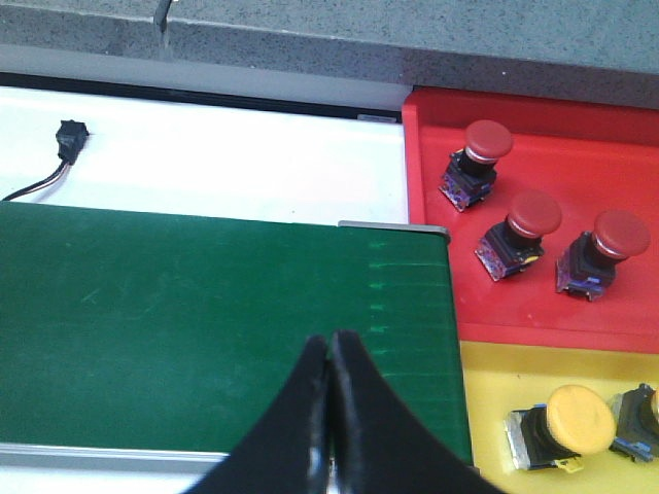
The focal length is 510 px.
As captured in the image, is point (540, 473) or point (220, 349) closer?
point (220, 349)

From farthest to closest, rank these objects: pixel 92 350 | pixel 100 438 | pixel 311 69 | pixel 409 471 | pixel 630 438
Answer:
1. pixel 311 69
2. pixel 630 438
3. pixel 92 350
4. pixel 100 438
5. pixel 409 471

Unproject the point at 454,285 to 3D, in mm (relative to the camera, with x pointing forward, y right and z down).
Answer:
(408, 103, 41)

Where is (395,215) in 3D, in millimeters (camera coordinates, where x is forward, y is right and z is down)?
(445, 61, -17)

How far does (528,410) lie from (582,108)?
28.9 centimetres

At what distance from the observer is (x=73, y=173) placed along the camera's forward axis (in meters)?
0.437

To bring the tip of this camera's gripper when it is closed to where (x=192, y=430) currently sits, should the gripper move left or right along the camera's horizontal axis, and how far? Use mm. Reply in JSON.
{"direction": "left", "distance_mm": 74}

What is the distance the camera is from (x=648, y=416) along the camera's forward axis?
0.320m

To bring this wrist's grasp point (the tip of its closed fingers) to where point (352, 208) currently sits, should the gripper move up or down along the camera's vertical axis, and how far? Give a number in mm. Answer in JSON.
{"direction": "up", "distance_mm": 55}

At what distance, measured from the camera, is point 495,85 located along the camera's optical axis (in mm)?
449

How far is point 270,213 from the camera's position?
0.434 meters

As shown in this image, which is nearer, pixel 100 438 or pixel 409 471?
pixel 409 471

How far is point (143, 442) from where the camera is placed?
267 millimetres

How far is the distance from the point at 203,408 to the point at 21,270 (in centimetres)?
14.2

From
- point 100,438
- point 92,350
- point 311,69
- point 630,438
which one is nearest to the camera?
point 100,438

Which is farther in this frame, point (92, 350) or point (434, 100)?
point (434, 100)

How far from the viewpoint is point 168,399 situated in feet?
0.915

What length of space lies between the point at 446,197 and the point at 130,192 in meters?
0.275

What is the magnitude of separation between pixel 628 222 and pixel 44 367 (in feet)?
1.259

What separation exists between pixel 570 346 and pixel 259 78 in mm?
344

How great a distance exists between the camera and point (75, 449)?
0.864 feet

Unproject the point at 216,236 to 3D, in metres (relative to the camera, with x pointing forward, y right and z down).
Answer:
(0.336, -0.072, 0.001)

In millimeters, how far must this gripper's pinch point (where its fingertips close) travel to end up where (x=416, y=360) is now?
198

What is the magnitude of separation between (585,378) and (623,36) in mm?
302

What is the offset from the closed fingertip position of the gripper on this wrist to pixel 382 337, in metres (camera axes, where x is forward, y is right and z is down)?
(0.193, 0.031, 0.030)

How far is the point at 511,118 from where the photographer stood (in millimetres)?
487

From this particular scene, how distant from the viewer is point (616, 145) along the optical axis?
0.507m
